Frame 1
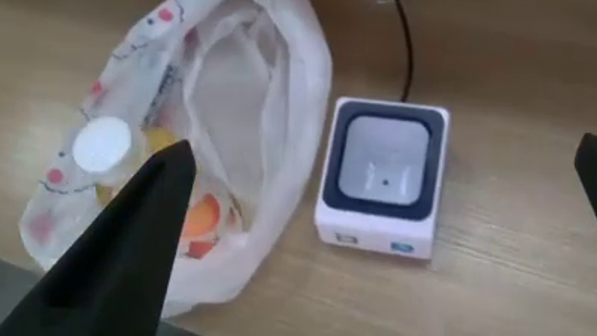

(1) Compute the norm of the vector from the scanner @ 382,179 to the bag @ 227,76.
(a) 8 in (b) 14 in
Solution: a
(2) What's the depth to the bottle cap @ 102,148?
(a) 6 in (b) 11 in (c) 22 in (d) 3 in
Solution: b
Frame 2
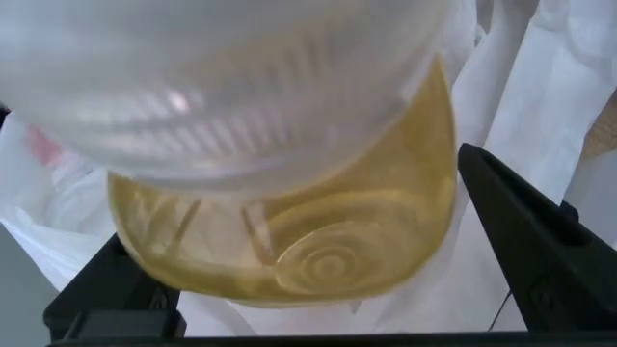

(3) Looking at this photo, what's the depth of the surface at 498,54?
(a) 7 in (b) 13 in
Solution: a
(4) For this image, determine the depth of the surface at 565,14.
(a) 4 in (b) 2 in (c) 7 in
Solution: c
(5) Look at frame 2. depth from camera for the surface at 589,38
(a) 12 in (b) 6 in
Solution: b
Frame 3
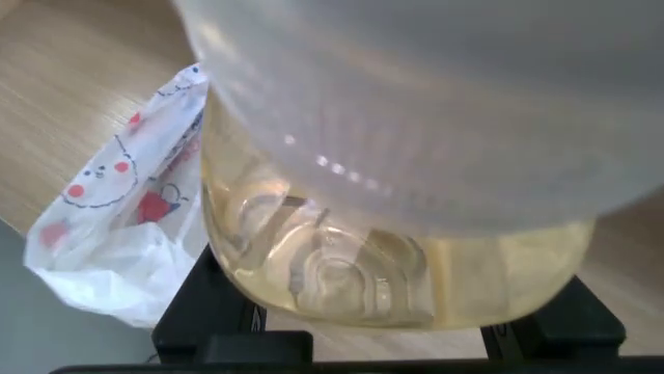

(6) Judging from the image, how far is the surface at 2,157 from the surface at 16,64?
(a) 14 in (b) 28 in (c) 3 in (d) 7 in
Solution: d
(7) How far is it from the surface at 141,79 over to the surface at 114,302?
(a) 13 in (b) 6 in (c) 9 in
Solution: a
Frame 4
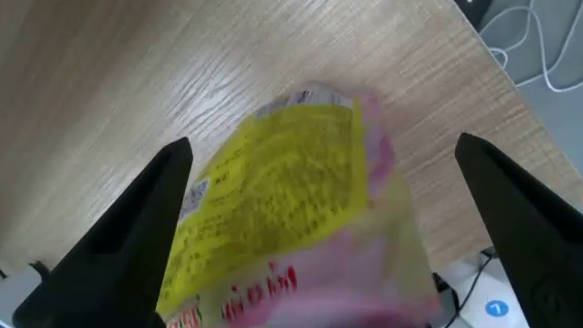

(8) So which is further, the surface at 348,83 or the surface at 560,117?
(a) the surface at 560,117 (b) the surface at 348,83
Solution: a
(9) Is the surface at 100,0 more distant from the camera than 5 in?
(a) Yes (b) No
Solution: a
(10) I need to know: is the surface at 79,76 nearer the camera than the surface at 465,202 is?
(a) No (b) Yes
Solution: a
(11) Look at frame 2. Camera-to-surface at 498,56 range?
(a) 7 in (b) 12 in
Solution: a
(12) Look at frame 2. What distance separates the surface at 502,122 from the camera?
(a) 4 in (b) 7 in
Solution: b
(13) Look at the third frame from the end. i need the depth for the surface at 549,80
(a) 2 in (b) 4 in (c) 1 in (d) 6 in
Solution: d
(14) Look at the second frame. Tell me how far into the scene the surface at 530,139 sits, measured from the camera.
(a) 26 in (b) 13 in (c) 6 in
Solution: c
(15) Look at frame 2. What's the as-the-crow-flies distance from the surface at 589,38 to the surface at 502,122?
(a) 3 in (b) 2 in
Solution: b
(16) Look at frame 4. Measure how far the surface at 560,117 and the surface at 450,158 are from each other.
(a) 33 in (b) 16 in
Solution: a
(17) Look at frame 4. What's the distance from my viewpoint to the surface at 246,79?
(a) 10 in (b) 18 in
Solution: a
